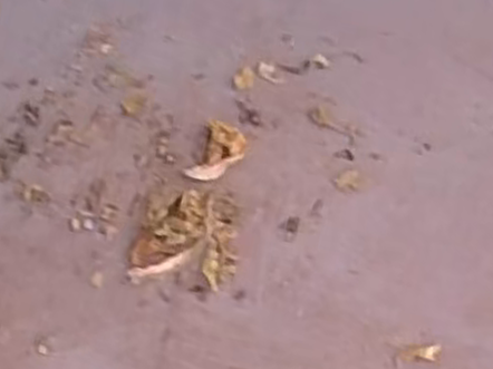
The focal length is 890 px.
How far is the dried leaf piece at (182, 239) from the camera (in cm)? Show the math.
Edges: (128, 255), (236, 255)
Actual size ≈ 14.5 cm
Size in pixels = 236 − 128 = 108 px
Depth = focal length × actual size / size in pixels = 890 × 14.5 / 108 = 119.5 cm
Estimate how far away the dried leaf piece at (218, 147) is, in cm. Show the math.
Edges: (231, 124), (202, 182)
Actual size ≈ 9.3 cm
Size in pixels = √((231 − 202)² + (182 − 124)²) = 65 px
Depth = focal length × actual size / size in pixels = 890 × 9.3 / 65 = 127.3 cm
